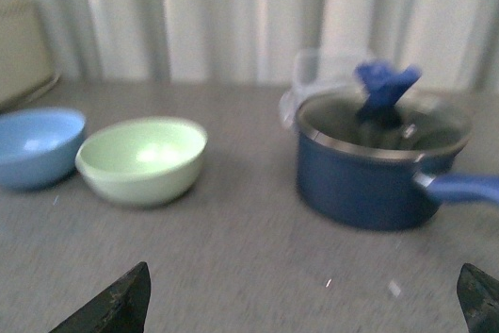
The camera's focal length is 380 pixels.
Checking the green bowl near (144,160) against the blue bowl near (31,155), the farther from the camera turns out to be the green bowl.
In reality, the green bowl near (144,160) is 126 mm wide.
